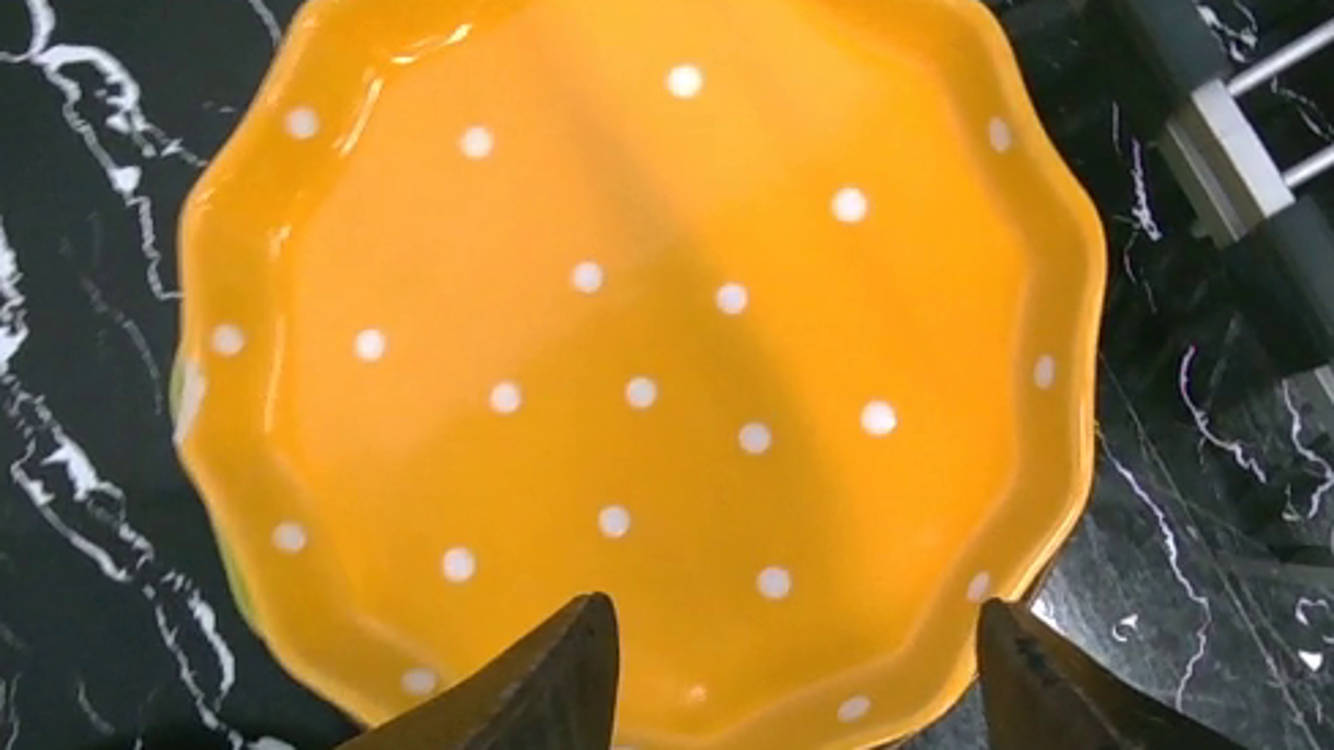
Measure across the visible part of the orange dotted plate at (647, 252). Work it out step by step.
Real size ≈ 19.1 cm
Edge pixels: (255, 106), (1028, 583)
Apparent size = sqrt((1028 - 255)^2 + (583 - 106)^2) = 908 px
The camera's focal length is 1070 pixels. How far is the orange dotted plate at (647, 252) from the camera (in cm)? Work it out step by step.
Distance from the camera = focal length * real size / apparent size = 1070 * 19.1 / 908 = 22.5 cm
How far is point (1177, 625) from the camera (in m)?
0.280
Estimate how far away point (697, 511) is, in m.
0.230
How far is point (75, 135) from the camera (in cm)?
28.5
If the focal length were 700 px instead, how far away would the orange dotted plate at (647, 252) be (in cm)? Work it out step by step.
Distance from the camera = focal length * real size / apparent size = 700 * 19.1 / 908 = 14.7 cm
